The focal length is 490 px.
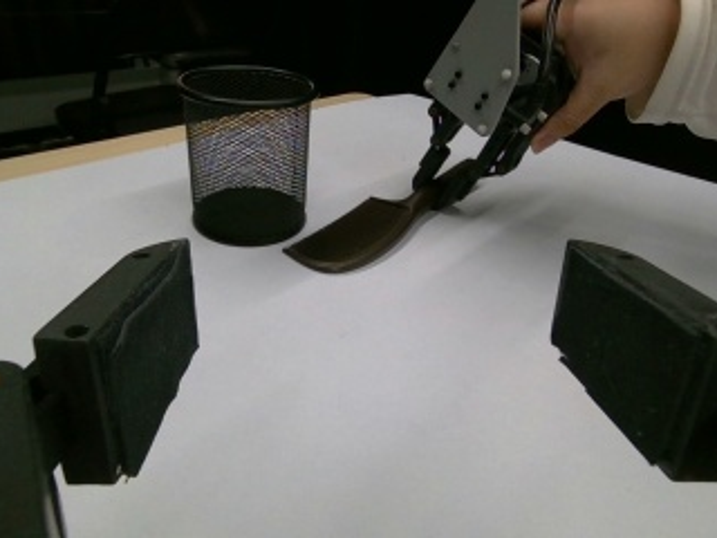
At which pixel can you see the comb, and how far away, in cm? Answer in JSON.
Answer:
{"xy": [364, 229], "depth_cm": 35.5}

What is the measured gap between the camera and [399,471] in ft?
0.661

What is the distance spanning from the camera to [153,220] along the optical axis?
1.139ft

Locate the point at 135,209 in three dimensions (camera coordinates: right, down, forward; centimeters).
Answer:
(-16.7, -4.4, 35.9)

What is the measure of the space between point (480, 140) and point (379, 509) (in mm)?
466

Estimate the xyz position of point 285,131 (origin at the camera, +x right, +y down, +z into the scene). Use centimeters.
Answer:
(-4.5, -8.4, 29.6)

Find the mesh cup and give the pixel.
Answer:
(247, 153)

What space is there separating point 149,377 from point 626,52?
13.35 inches

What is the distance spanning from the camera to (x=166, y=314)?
0.085m

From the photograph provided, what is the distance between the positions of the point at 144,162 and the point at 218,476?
0.325m

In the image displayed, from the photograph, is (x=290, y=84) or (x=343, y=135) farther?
(x=343, y=135)

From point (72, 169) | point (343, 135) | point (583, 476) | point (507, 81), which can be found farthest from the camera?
point (343, 135)

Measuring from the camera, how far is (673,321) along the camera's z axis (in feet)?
0.253

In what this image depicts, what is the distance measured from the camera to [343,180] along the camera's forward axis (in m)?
0.439

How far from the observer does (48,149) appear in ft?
6.010

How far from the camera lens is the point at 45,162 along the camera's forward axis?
45.4 cm

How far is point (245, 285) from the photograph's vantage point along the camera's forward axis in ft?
0.969

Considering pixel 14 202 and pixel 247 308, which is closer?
pixel 247 308

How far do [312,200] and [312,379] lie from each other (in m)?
0.196
